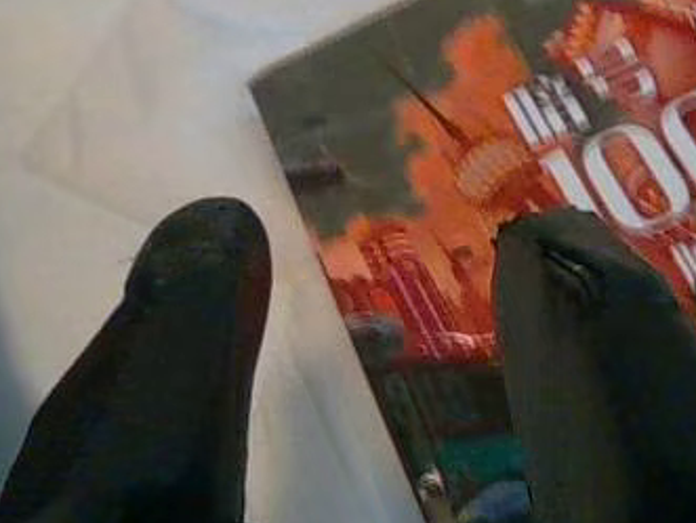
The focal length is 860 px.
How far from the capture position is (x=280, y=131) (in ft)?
0.744

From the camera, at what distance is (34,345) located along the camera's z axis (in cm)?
22.7

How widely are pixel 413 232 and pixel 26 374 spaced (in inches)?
4.24

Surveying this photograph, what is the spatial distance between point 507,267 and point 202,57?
180 millimetres

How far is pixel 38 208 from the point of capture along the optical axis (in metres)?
0.244

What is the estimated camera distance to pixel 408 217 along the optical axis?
20.7 cm

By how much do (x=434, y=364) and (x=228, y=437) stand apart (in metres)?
0.129

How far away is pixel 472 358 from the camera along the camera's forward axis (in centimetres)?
19.3

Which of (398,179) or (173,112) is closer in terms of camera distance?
(398,179)

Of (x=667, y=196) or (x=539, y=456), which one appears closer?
(x=539, y=456)

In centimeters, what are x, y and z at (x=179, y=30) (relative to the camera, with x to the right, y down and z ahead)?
(-5.3, -7.2, 26.1)

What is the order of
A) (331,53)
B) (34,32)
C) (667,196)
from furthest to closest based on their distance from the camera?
(34,32)
(331,53)
(667,196)

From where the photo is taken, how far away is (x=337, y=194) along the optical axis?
0.214 meters

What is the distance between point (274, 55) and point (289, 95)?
2.6 centimetres

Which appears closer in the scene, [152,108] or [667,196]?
[667,196]

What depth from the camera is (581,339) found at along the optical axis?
0.249 ft

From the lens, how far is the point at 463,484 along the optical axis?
0.612 ft

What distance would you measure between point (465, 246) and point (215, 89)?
95mm

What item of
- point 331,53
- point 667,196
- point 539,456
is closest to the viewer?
point 539,456

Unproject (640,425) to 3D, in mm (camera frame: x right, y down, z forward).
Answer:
(22, 12, 66)

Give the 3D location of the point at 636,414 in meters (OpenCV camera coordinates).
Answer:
(0.022, 0.012, 0.067)

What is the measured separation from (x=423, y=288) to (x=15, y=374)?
0.360 ft

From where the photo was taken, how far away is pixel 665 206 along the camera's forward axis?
19.3 centimetres
